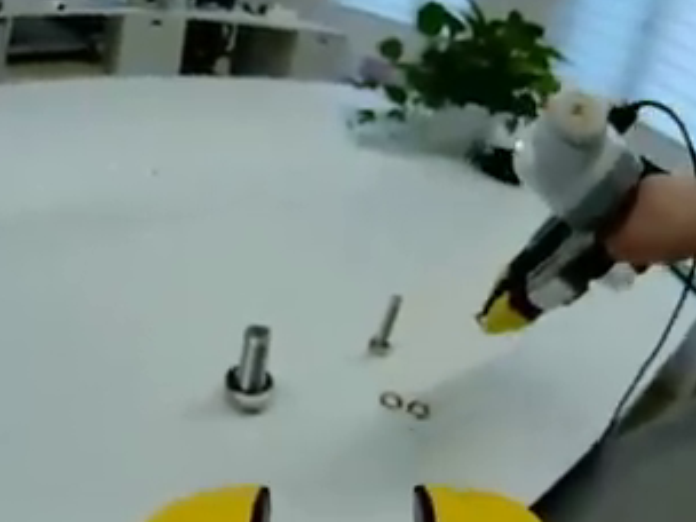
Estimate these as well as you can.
- camera-to-surface at 303,252 distance: 0.55 metres
- camera-to-surface at 621,111 distance: 0.27 metres
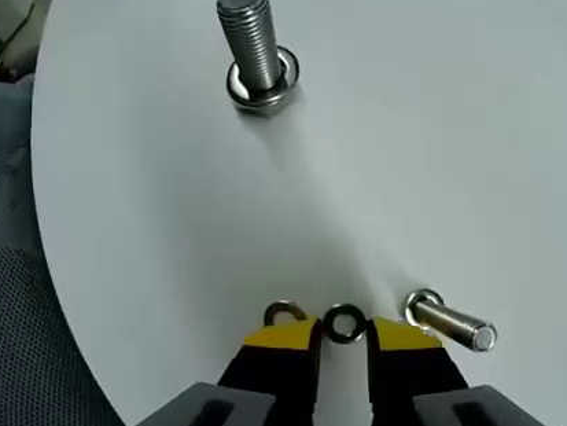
- camera-to-surface at 348,76 distance: 0.14 metres
- camera-to-surface at 114,260 distance: 0.14 metres
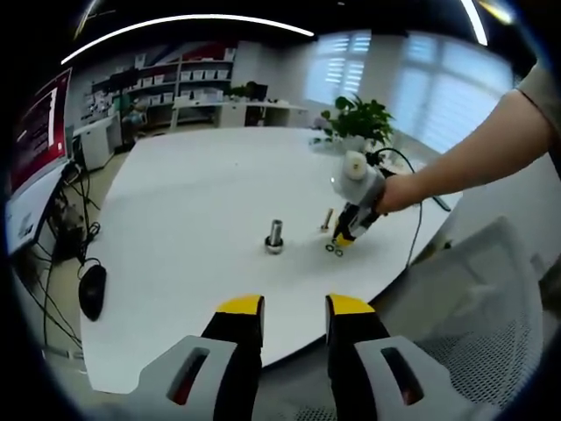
- camera-to-surface at 335,311 distance: 0.09 metres
- camera-to-surface at 399,93 distance: 2.06 metres
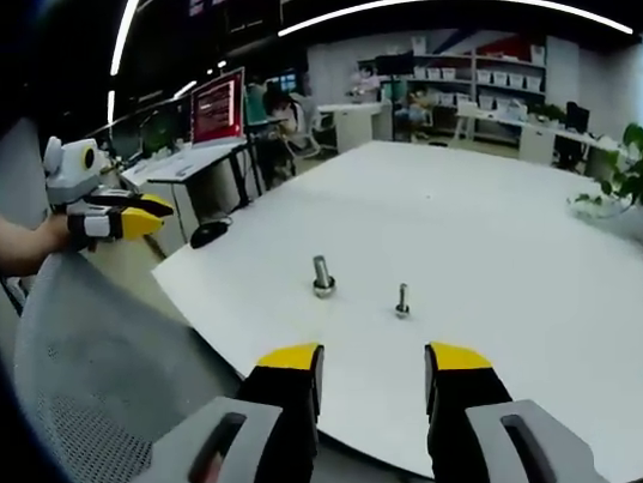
- camera-to-surface at 419,328 distance: 0.31 metres
- camera-to-surface at 563,251 distance: 0.35 metres
